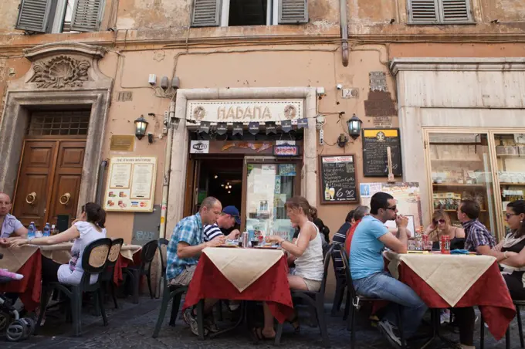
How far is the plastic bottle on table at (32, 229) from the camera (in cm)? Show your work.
Edge pixels: (32, 221), (31, 238)
Physical span ≈ 23.5 cm
Span in pixels = √((32 - 31)² + (238 - 221)²) = 17 px
Focal length ≈ 340 px
Depth = focal length × physical span / span in pixels = 340 × 23.5 / 17 = 470.0 cm
